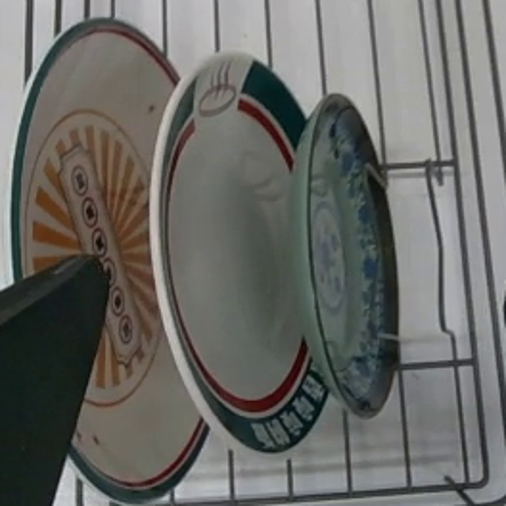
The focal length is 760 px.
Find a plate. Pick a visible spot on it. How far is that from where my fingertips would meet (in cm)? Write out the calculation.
Where the fingertips would meet: at (300, 277), depth: about 14.9 cm
Plate: at (98, 91), depth: about 31.5 cm
Ahead = object depth - fingertip depth = 31.5 - 14.9 = 16.6 cm
Right of the fingertips: about -9.1 cm
Down from the fingertips: about -5.9 cm
Straight-line distance = sqrt(ahead^2 + right^2 + down^2) = sqrt(16.6^2 + (-9.1)^2 + (-5.9)^2) = 19.8 cm
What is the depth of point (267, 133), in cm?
37.3
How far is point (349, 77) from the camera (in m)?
0.455
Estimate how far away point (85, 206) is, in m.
0.303
